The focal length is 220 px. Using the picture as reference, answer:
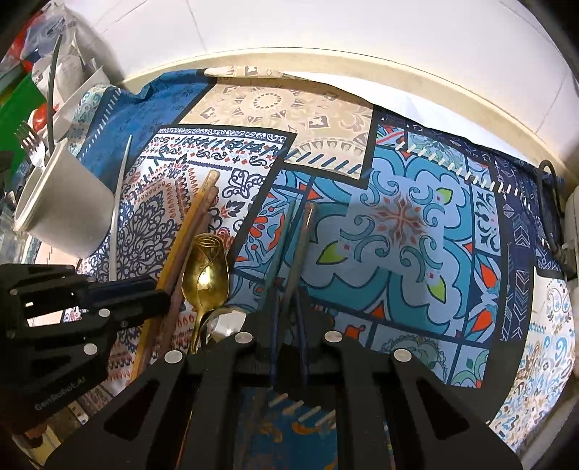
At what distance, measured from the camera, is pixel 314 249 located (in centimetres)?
13.8

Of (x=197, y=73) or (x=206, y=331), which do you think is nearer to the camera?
(x=206, y=331)

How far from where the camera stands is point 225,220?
15.4cm

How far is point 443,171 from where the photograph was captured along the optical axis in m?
0.15

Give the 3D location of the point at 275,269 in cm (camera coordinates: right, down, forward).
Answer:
(-0.5, 1.9, 13.6)

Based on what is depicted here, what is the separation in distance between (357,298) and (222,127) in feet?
0.64

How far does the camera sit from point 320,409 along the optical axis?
0.10m

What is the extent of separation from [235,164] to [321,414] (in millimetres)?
189

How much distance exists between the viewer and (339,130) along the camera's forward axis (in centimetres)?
17.5

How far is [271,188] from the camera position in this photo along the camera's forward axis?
0.16 m

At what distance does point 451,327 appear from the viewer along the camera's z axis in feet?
0.34

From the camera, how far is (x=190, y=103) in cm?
23.1

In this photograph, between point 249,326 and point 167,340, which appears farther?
point 167,340

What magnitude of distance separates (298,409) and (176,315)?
3.88 inches

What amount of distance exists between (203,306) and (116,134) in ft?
1.04

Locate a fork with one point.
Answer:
(29,139)

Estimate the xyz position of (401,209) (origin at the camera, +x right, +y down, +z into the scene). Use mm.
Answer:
(82, -20, 139)

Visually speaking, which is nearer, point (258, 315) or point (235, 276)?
point (258, 315)
